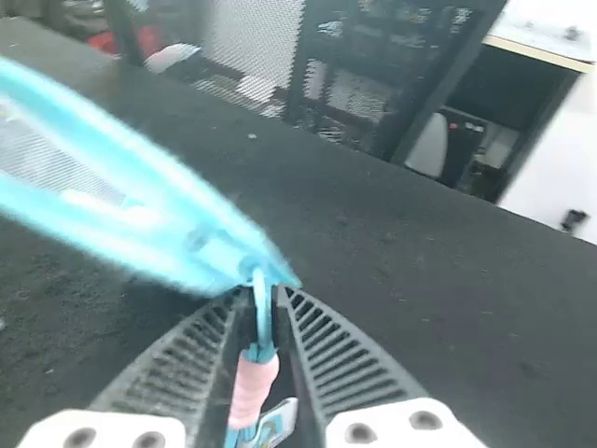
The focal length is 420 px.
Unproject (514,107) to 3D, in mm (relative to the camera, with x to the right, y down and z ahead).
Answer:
(618, -311, 1189)

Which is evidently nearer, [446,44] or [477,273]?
[477,273]

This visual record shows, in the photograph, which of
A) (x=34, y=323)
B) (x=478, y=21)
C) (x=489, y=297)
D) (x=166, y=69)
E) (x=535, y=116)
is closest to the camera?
(x=34, y=323)

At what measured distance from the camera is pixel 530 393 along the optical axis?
0.261m

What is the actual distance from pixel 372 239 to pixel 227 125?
8.32 inches

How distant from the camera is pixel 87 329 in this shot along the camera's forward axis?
0.817 feet

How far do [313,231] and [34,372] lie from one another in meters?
0.208

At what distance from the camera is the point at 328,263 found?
0.320 m

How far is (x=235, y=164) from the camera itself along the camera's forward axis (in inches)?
15.89

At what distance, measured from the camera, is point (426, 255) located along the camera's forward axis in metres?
0.344

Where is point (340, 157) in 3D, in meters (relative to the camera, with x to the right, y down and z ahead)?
(0.050, -0.064, 0.441)

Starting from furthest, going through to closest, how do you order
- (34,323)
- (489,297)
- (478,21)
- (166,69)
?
(166,69) > (478,21) > (489,297) > (34,323)

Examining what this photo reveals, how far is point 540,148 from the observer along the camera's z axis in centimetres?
111.7

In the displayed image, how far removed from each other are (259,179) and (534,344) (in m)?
0.252

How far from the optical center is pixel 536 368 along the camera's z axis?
0.276 meters

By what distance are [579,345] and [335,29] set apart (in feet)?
1.190

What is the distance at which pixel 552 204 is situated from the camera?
1.139 meters

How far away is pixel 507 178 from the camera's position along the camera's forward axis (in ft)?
3.984

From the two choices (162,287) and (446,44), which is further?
(446,44)

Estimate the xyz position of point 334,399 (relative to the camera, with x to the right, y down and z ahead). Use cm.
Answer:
(0.8, 3.6, 8.6)

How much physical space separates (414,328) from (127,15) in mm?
507

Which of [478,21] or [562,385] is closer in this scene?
[562,385]

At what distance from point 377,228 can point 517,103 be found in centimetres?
104.0
